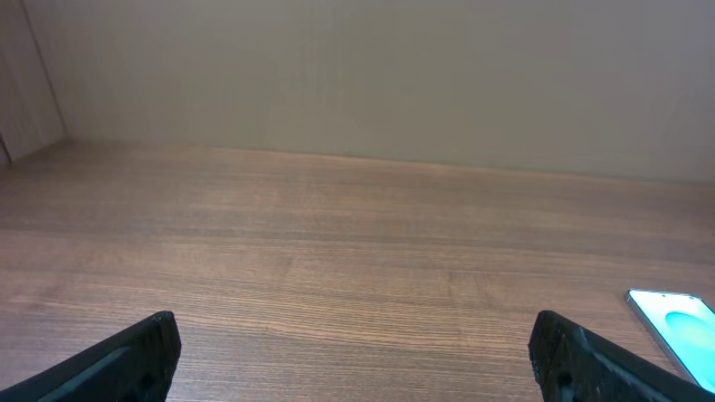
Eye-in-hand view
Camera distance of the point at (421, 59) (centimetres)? 55.2 cm
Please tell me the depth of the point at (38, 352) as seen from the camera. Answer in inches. 10.8 in
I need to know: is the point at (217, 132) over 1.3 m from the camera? No
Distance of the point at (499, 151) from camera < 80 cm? Yes
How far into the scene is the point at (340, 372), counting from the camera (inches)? 10.8 in
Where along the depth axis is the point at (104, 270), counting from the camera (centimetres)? 35.7 cm
